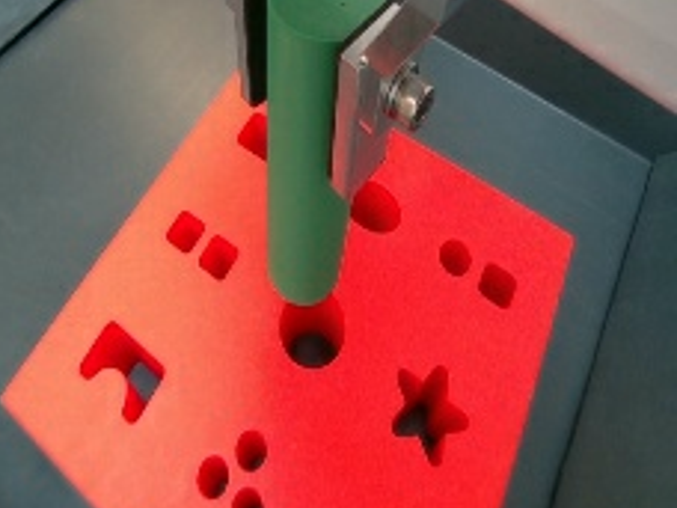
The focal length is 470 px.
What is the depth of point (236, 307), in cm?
25.5
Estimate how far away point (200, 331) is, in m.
0.25
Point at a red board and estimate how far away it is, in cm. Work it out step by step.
Pixel: (173, 390)
Edge pixels: (75, 297), (520, 435)
Apparent size = √((520 - 75)² + (435 - 297)²) = 466 px
Physical size ≈ 24.0 cm
Depth = focal length · physical size / apparent size = 470 · 24.0 / 466 = 24.2 cm
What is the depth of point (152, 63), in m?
0.41
